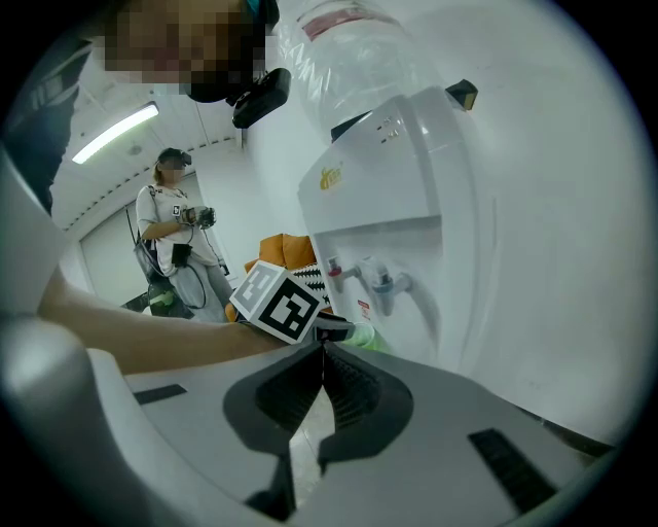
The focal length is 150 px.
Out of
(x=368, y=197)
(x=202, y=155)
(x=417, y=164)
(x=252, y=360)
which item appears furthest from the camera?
(x=202, y=155)

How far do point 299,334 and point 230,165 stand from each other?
10.927 feet

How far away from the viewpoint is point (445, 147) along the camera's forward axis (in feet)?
0.245

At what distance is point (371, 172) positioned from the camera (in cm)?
13.2

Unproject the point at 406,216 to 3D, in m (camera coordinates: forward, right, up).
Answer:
(0.122, 0.069, 0.042)

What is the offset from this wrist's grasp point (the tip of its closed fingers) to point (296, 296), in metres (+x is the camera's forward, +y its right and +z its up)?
(0.060, -0.025, 0.018)

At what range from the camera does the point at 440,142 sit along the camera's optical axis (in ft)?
0.247

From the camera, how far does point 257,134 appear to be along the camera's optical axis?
4.882 ft

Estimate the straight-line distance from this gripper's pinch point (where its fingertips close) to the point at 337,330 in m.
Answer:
0.130

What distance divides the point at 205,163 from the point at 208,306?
9.255 ft

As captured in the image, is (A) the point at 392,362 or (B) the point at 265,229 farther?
(B) the point at 265,229

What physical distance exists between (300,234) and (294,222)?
13.9cm

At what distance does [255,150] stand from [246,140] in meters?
0.710

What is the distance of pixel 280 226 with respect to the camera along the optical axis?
2108 millimetres

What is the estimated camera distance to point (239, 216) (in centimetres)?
249.3

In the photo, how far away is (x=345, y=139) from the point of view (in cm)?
13.9

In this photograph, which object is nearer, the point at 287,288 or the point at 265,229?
the point at 287,288

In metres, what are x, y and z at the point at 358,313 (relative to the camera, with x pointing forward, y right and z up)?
(0.332, 0.071, -0.107)

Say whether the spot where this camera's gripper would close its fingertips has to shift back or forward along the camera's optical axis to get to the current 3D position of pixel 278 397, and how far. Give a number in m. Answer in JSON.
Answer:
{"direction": "back", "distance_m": 0.052}

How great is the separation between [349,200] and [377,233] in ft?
0.199

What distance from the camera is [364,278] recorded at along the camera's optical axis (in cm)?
27.1

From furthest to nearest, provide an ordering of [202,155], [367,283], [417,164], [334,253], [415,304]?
[202,155], [334,253], [367,283], [415,304], [417,164]

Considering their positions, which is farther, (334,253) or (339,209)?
(334,253)

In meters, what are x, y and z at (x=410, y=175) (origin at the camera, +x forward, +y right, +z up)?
(0.102, 0.066, 0.070)

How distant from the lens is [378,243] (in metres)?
0.208

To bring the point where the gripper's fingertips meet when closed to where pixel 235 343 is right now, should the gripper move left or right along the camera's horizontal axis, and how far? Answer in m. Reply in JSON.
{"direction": "left", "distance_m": 0.090}

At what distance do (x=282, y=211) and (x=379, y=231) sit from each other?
5.654 ft
